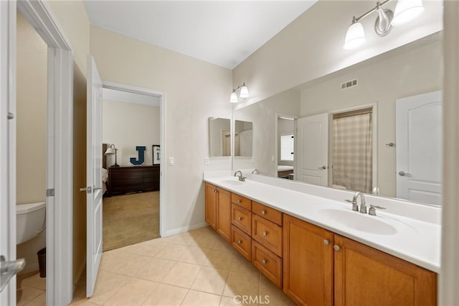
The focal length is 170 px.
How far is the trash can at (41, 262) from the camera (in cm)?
165.4
